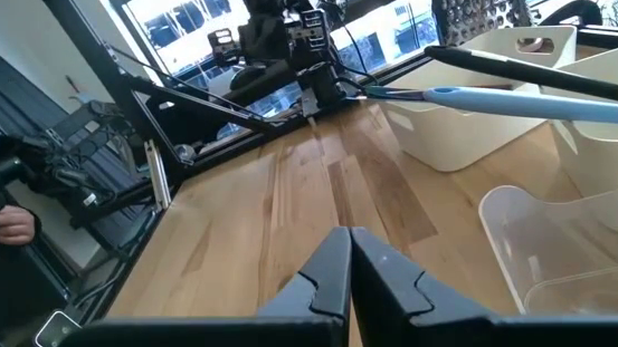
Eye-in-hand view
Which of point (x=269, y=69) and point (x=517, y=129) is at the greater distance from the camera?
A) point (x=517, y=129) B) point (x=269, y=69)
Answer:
B
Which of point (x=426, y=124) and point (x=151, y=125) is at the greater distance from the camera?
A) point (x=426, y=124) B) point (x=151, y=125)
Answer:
B
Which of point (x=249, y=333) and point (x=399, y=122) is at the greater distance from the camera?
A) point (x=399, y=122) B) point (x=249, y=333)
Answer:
A
